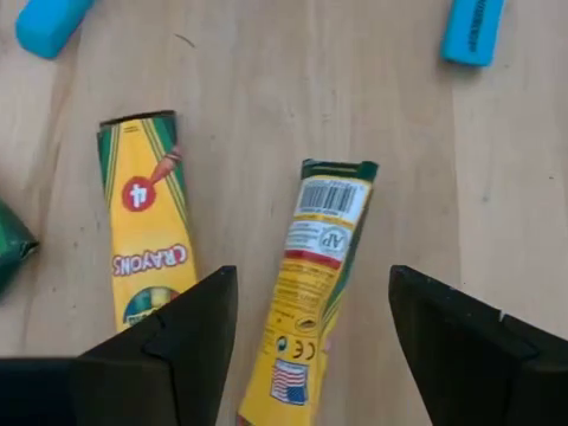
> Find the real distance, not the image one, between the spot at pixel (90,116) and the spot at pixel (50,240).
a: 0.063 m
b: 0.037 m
a
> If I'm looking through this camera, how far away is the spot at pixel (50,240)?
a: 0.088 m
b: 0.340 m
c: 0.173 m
c
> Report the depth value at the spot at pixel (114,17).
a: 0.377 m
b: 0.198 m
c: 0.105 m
b
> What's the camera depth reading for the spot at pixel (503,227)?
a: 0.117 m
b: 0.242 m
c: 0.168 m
c
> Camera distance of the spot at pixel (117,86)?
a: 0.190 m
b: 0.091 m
a
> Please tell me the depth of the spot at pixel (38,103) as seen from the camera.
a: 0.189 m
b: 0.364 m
a
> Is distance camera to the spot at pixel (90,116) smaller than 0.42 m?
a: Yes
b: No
a
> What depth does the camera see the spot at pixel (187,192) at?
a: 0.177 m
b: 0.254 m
a
